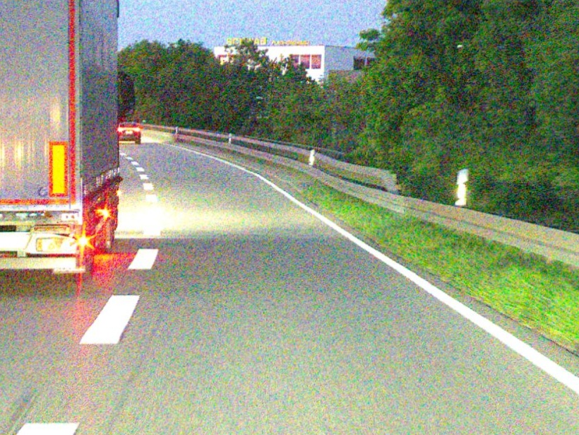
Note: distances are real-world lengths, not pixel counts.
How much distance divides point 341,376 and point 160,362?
173 cm

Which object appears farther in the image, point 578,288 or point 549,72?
point 549,72

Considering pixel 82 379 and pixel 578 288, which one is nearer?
pixel 82 379

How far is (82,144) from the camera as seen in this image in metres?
23.8

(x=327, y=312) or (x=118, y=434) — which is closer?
(x=118, y=434)

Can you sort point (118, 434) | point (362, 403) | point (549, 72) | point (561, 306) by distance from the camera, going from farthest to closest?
point (549, 72) > point (561, 306) > point (362, 403) > point (118, 434)

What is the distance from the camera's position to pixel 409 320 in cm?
2177

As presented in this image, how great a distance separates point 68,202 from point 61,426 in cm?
1041

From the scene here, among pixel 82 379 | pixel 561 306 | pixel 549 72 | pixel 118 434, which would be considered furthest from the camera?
pixel 549 72

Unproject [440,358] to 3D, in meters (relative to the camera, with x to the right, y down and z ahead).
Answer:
(1.11, 1.03, 17.86)

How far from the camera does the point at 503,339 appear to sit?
19426 millimetres

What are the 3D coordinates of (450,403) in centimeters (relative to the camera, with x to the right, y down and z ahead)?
(97, 112, 1470)

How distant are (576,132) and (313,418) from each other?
33.8 meters

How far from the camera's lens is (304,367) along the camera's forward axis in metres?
17.2

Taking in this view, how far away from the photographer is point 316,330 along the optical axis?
20.3 metres

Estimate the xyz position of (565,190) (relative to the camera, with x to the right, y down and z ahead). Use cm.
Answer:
(600, -58, 5251)

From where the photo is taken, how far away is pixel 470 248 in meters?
32.4

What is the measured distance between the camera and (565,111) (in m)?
49.6

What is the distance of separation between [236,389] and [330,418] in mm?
1836

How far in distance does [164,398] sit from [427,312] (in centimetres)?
807

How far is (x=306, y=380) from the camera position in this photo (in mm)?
16154

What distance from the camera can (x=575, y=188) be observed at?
49301 millimetres

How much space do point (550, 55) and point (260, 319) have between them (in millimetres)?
28852
